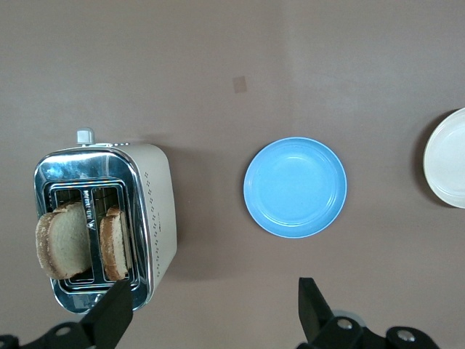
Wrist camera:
1. With 12 o'clock as straight ahead, which is closer to the direction of the toaster for a viewer at the camera looking where it looks: 9 o'clock or 3 o'clock?
9 o'clock
2. Scanning the gripper left-to-right across the camera view, does it line up with the toaster before or after crossing where it is now?
Before
